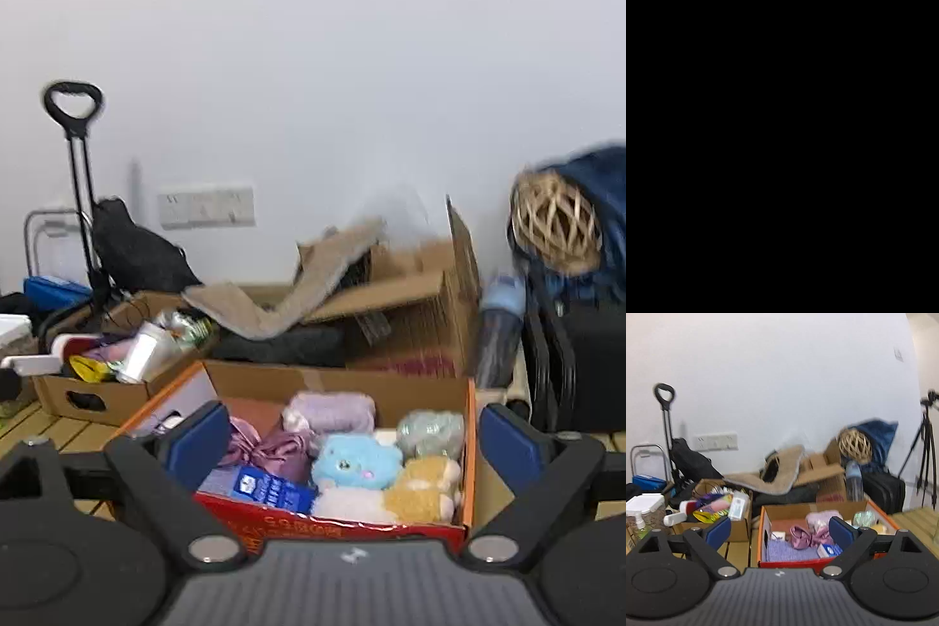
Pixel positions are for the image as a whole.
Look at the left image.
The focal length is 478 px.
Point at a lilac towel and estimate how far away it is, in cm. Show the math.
Position in the image: (334, 412)
Edges: (281, 423), (375, 423)
Span in pixels = 375 - 281 = 94 px
Actual span ~ 9.7 cm
Distance = focal length * actual span / span in pixels = 478 * 9.7 / 94 = 49.3 cm
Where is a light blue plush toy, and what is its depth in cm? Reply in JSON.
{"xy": [355, 461], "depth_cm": 42.4}
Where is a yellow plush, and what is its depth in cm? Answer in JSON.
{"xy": [423, 489], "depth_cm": 35.5}
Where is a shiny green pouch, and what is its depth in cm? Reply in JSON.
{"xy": [429, 428], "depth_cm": 44.1}
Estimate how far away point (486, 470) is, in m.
0.449
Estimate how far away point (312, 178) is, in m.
1.030
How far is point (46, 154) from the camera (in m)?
1.097
